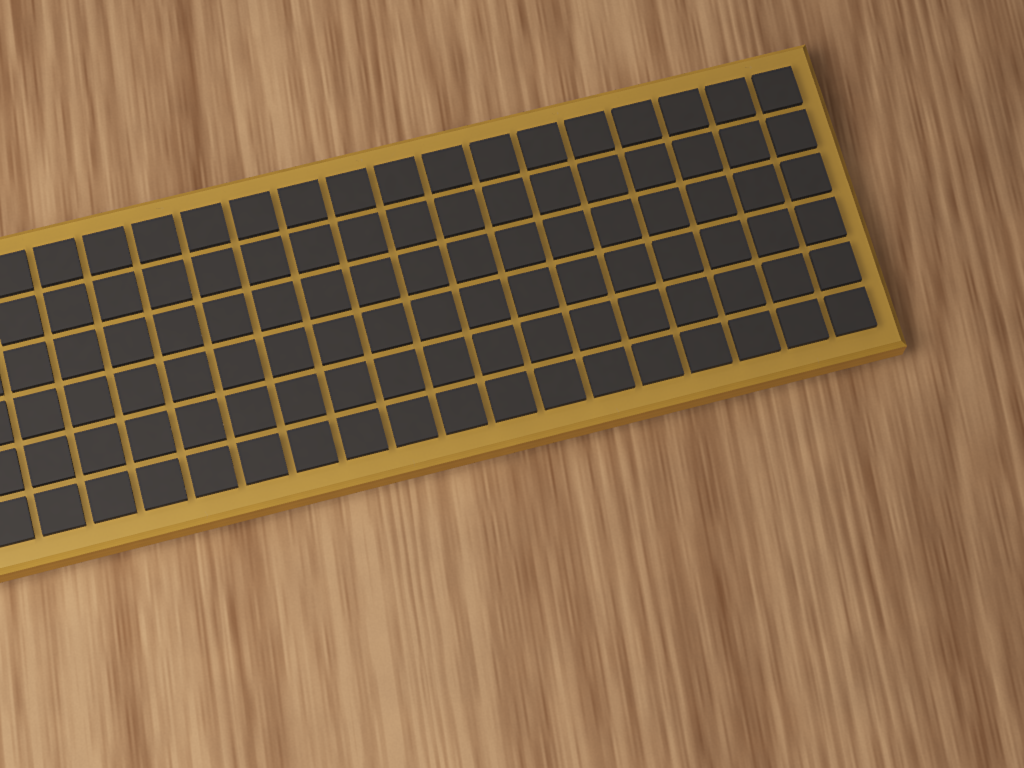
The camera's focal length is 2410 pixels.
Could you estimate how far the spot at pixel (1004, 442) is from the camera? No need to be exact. Somewhere near 0.91 metres.
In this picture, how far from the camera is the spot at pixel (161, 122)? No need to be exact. 0.95 metres.
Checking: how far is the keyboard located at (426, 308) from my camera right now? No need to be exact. About 0.91 metres.
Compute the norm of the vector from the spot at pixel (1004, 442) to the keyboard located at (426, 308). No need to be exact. Around 0.22 metres, point to point.
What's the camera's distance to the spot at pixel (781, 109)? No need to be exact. I'd say 0.94 metres.
